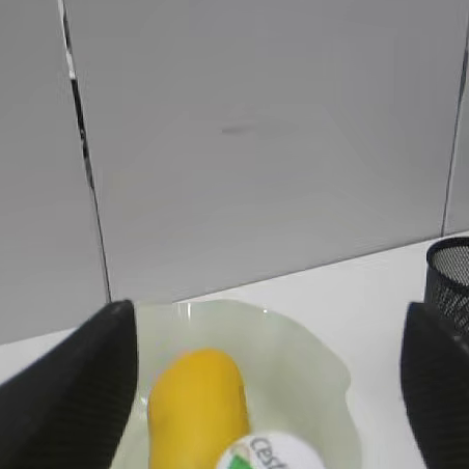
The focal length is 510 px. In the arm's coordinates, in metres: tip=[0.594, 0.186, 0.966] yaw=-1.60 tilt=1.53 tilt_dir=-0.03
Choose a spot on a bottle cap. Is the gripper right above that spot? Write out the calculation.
Bottle cap: at (271, 454)
Spot straight below the gripper: (263, 462)
Error right in the image ≈ 0.003 m
Error up in the image ≈ 0.002 m
Image right, in the arm's axes = (cos(yaw), sin(yaw)) = (cos(-1.60), sin(-1.60)) = (-0.029, -1.000)
Image up, in the arm's axes = (-sin(yaw), cos(yaw)) = (1.000, -0.029)
Move = error right · image right + error up · image up = 0.003 · (-0.029, -1.000) + 0.002 · (1.000, -0.029) = (0.002, -0.003) m
Goal = tip + move = (0.594, 0.186) + (0.002, -0.003) = (0.596, 0.183) m
Length of the move = √(0.002² + (-0.003)²) = 0.004 m
Lined up (within 0.02 m)? 0.004 < 0.02, so yes
